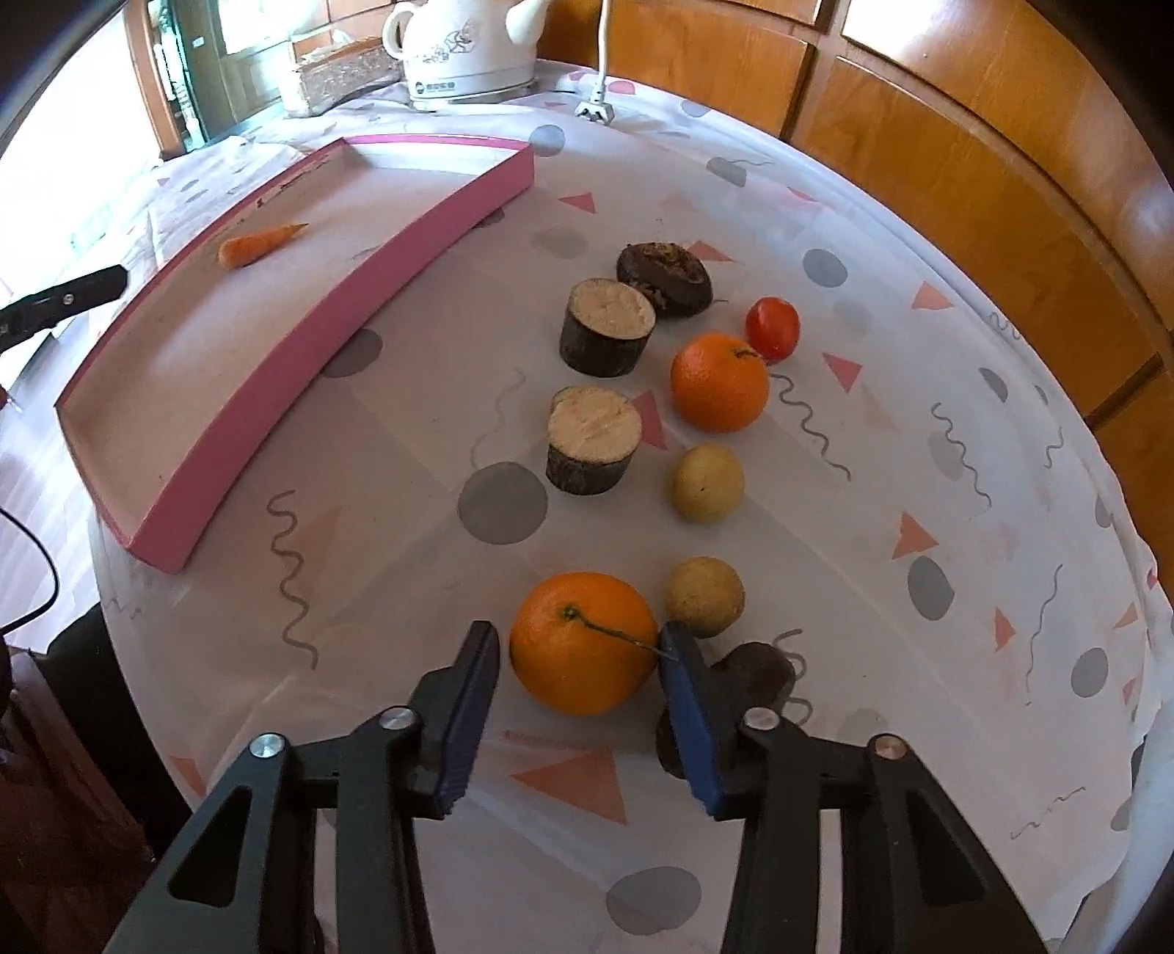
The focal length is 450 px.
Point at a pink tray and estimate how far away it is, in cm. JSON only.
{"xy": [352, 309], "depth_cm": 16.2}
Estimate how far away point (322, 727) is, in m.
0.116
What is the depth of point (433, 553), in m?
0.145
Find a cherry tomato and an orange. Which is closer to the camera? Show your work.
Cherry tomato: at (771, 329), depth ≈ 18.1 cm
Orange: at (582, 643), depth ≈ 10.7 cm
Depths: 10.7 < 18.1
Closer: orange
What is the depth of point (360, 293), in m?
0.161
